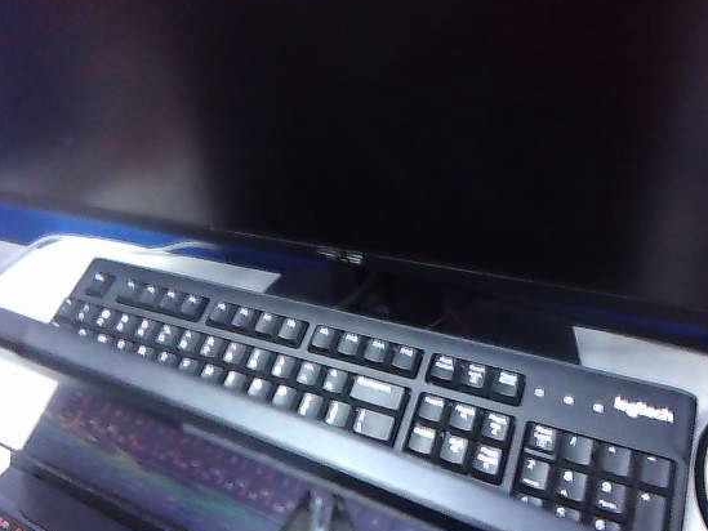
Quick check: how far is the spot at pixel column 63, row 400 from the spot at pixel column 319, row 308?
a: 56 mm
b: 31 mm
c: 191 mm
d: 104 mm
c
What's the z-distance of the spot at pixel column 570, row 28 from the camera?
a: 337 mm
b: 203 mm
b
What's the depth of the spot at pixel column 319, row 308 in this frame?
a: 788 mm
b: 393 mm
b
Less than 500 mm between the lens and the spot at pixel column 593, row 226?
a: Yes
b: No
a
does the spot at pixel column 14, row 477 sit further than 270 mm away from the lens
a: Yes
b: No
a
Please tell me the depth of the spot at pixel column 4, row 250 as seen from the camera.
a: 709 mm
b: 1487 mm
a
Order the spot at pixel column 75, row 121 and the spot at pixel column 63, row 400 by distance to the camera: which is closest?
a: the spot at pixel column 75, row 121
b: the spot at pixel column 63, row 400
a
